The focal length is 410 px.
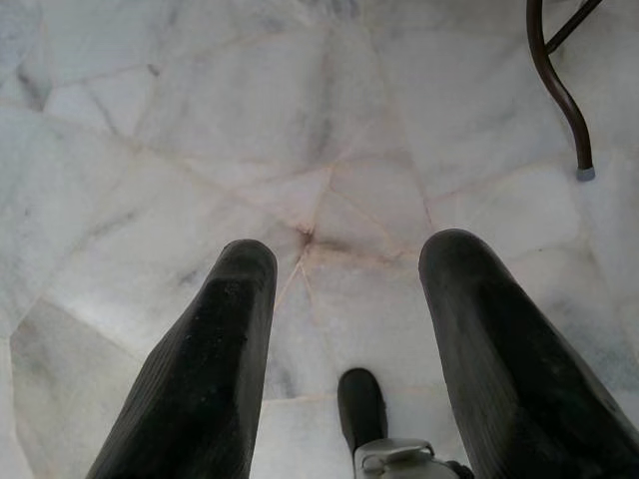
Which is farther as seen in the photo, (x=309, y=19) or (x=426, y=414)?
(x=309, y=19)

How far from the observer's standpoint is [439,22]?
851mm

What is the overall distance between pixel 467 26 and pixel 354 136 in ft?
1.234

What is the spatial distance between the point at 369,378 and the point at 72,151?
676 mm

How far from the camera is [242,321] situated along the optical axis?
6.5cm

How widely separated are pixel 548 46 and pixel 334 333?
58.7 centimetres

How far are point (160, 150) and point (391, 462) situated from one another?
25.38 inches

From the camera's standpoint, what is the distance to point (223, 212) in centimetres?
71.7

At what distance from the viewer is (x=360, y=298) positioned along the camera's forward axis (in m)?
0.673

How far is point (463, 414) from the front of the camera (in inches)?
3.01

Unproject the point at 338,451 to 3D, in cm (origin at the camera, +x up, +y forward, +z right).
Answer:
(-32.1, 62.0, 3.0)

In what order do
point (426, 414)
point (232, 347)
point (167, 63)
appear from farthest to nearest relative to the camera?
1. point (167, 63)
2. point (426, 414)
3. point (232, 347)

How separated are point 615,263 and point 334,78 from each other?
23.73 inches

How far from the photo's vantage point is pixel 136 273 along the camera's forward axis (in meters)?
0.694

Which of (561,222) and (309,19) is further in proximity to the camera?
(309,19)

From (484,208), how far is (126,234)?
63.2 centimetres

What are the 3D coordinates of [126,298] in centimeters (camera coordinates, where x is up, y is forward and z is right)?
(-9.7, 68.7, -32.7)

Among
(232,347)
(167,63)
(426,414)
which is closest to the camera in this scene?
(232,347)

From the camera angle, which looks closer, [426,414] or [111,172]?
[426,414]

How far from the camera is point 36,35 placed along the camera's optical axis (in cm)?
83.7

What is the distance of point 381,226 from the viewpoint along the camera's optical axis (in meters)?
0.703

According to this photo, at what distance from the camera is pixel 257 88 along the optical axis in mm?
784

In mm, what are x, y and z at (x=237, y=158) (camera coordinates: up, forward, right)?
(152, 741, -150)
